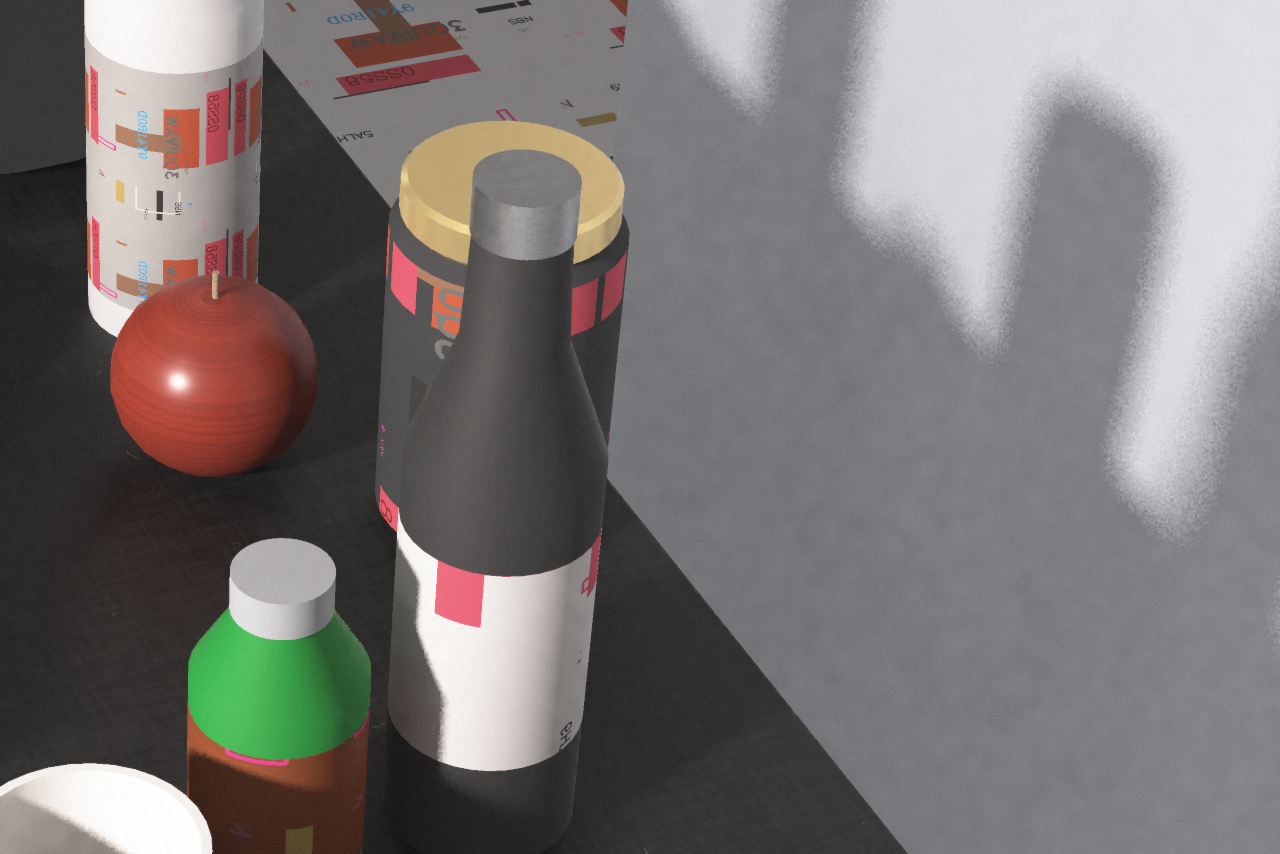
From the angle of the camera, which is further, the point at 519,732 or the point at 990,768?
the point at 990,768

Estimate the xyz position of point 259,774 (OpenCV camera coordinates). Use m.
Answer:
(-0.109, 0.100, 0.949)

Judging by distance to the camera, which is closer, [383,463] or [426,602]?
[426,602]

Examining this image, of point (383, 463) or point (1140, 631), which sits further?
point (1140, 631)

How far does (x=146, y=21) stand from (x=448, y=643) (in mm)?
291

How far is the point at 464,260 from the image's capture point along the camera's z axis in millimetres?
1062

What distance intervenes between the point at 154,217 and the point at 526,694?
0.973ft

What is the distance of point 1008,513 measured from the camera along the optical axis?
1548mm

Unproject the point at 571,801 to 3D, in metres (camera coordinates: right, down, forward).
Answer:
(-0.021, 0.117, 1.031)

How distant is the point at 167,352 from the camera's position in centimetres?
112.3

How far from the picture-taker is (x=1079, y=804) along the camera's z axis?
5.076ft

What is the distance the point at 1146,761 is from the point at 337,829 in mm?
605

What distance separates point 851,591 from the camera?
5.592 ft

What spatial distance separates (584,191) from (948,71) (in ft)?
1.542

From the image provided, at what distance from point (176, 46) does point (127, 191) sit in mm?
65

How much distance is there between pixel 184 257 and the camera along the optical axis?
47.26 inches

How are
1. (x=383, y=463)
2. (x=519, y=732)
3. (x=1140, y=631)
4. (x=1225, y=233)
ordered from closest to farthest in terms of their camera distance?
(x=519, y=732)
(x=383, y=463)
(x=1225, y=233)
(x=1140, y=631)

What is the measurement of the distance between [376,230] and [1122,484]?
1.204 ft

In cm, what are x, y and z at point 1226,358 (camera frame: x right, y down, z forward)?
(24.2, -2.8, 136.7)

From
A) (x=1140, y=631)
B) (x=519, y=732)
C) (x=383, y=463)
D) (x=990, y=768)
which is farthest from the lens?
(x=990, y=768)

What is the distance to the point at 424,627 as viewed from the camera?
0.971 metres

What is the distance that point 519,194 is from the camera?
899 millimetres

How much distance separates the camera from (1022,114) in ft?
4.807
